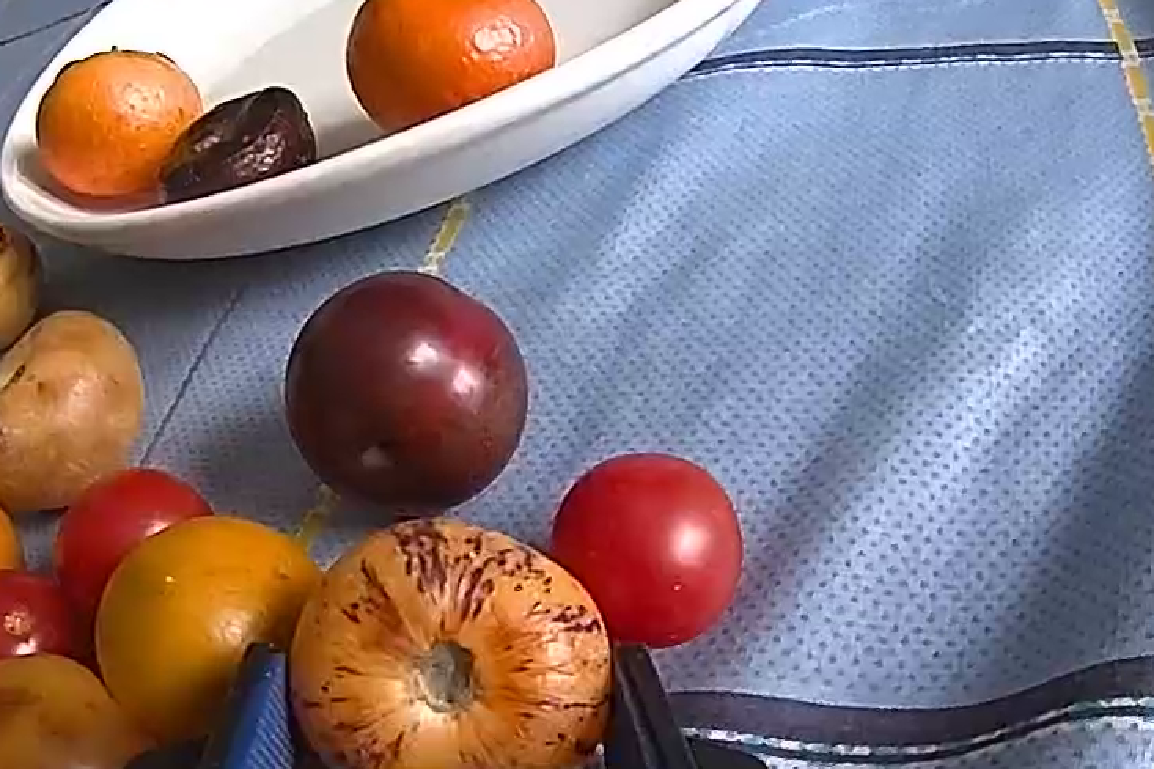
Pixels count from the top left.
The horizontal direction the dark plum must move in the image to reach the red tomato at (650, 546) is right.
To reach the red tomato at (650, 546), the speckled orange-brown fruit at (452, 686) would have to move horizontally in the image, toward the right.
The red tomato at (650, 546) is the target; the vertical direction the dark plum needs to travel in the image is down.
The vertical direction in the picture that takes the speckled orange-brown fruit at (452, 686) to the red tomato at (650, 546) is up.
